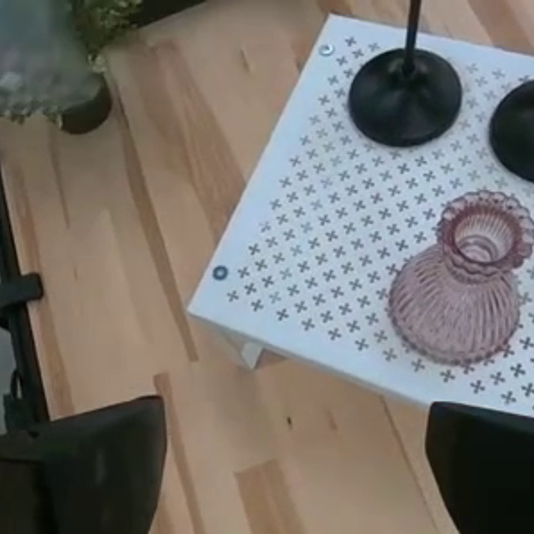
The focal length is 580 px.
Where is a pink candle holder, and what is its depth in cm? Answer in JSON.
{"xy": [452, 303], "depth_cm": 28.2}
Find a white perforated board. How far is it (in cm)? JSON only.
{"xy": [344, 198], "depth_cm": 35.4}
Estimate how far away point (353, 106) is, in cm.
36.2
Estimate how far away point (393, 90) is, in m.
0.347
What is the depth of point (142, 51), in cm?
61.8
